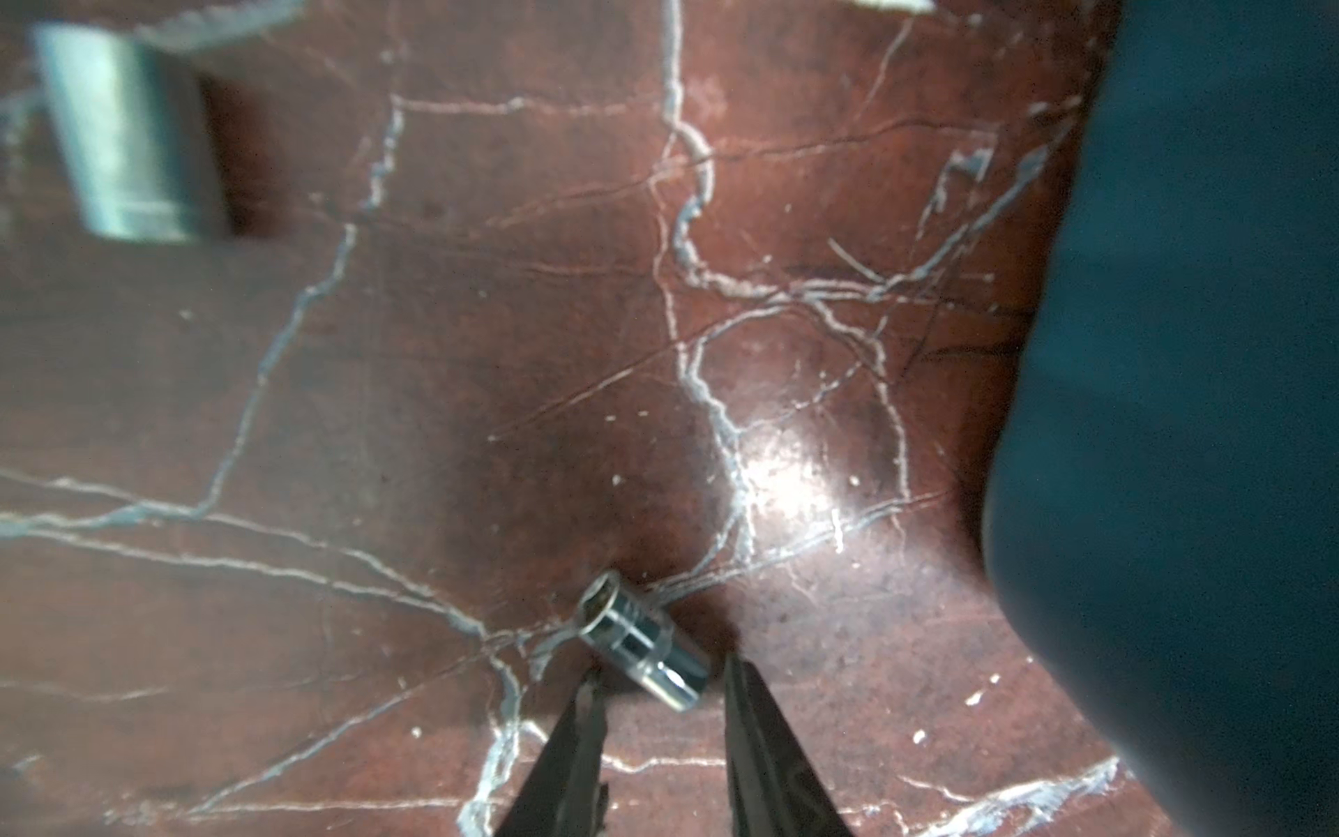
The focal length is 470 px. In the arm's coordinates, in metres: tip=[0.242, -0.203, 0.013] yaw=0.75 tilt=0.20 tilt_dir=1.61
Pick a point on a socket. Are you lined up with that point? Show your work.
Socket: pixel (640, 647)
Going straight down, the gripper lands at: (669, 682)
Gap right in the picture ≈ -0.005 m
Gap up in the picture ≈ 0.013 m
Picture right, in the arm's axes = (cos(yaw), sin(yaw)) = (cos(0.75), sin(0.75)) = (0.732, 0.682)
Picture up, in the arm's axes = (-sin(yaw), cos(yaw)) = (-0.682, 0.732)
Move = gap right × picture right + gap up × picture up = -0.005 × (0.732, 0.682) + 0.013 × (-0.682, 0.732) = (-0.013, 0.006) m
Goal = tip + move = (0.242, -0.203) + (-0.013, 0.006) = (0.229, -0.197) m
Distance to move = √((-0.013)² + 0.006²) = 0.014 m
Lined up (within 0.02 m)? 0.014 < 0.02, so yes
